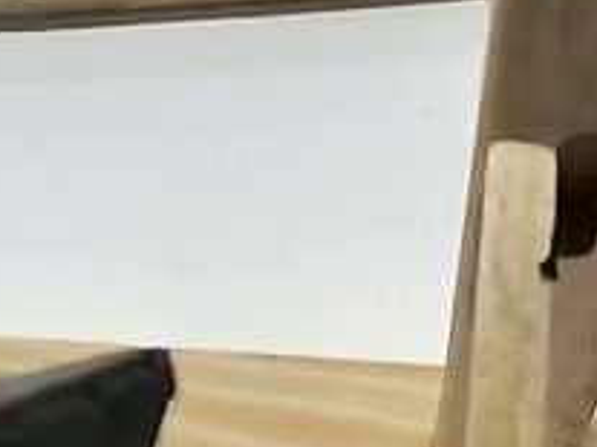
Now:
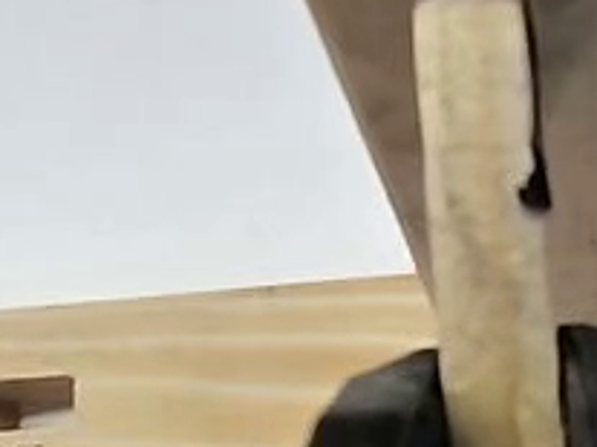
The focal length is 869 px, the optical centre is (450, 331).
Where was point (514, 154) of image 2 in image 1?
moved
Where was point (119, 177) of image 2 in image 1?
[157, 272]
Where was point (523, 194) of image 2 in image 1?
moved
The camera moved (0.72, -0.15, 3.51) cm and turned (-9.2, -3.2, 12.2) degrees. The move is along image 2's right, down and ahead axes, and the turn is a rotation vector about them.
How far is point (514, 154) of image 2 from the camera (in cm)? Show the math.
Match in image 1: it moved, so can't triangulate
Depth by eye ≈ 8.1 cm
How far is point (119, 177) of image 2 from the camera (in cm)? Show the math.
Match in image 1: (157, 272)
Lens distortion: small
Without the rotation = (157, 272) rotated by (9.2, 3.2, -12.2) degrees = (184, 191)
Disparity in x = 184 − 119 = 65 px
Pixels from centre = 184 − 450 = -266 px
Depth = (focal length × move right − pixels from centre × move ahead) / disparity = (869 × 0.72 − (-266) × 3.51) / 65 = (625.68 − (-933.66)) / 65 = 1559.34 / 65 = 24.0 cm
